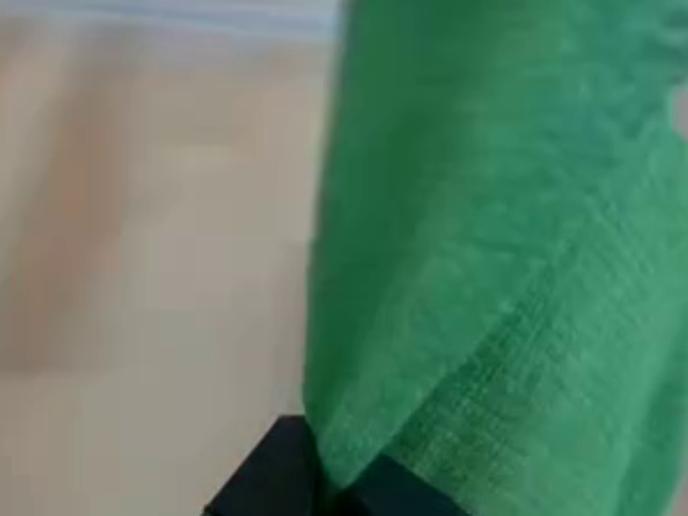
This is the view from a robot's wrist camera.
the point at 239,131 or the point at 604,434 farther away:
The point at 239,131
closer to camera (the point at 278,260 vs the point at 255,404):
The point at 255,404
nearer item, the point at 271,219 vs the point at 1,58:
The point at 271,219
